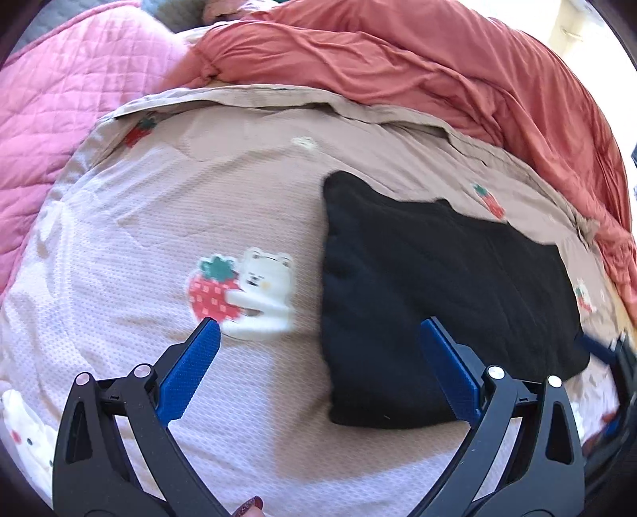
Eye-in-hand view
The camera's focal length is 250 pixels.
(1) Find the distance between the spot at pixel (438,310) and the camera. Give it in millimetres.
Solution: 179
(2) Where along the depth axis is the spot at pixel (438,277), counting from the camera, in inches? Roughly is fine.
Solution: 8
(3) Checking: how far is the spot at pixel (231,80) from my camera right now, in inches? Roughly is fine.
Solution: 16
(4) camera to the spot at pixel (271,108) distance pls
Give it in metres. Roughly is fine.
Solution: 0.33
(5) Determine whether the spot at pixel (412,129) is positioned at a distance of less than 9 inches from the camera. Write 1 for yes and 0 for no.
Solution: 0
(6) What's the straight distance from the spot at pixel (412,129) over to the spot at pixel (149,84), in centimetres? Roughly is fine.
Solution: 52
